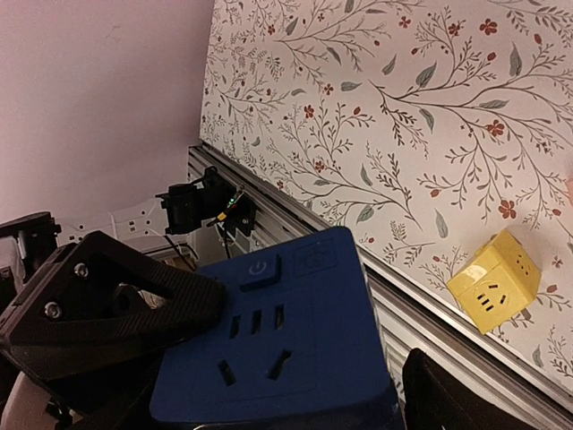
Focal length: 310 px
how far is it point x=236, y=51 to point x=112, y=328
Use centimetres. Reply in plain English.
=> Between point x=236, y=51 and point x=112, y=328, the distance is 54.7 cm.
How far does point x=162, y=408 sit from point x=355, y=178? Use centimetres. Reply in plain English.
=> From point x=355, y=178 to point x=162, y=408 it is 33.5 cm.
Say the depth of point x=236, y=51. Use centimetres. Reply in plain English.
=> Looking through the camera, point x=236, y=51 is about 50.9 cm away.
